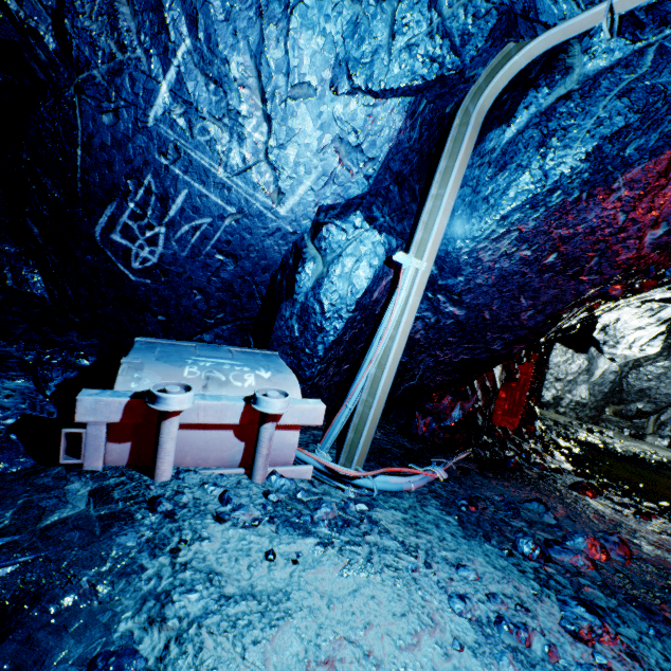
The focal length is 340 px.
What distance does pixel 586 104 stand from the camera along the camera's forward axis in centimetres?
234

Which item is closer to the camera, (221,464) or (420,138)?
(221,464)

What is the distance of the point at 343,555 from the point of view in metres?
1.93

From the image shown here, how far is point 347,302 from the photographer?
339 cm

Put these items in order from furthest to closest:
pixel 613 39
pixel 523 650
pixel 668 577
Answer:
pixel 668 577 → pixel 613 39 → pixel 523 650

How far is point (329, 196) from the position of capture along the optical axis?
3229 millimetres

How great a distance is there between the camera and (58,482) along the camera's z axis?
1.99 meters

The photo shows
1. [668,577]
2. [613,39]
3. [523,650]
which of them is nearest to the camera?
[523,650]

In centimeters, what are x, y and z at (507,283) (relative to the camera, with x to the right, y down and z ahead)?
(167, -51, 328)

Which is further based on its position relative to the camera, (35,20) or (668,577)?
(668,577)

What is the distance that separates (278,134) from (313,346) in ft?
6.35

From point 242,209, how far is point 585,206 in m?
2.88

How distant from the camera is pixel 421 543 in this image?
224 cm

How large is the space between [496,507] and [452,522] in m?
0.85

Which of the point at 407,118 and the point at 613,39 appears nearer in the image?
the point at 613,39

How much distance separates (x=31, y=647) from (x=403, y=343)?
2.59 metres

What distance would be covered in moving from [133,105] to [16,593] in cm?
301

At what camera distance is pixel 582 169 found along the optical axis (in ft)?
8.06

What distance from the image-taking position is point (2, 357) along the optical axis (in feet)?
8.64

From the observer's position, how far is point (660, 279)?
3317 millimetres

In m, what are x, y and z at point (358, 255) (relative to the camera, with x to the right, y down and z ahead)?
(0.22, -0.78, 3.31)

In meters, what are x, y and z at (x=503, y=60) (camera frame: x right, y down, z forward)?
(1.31, -2.14, 2.64)

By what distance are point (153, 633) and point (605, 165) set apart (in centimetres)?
370
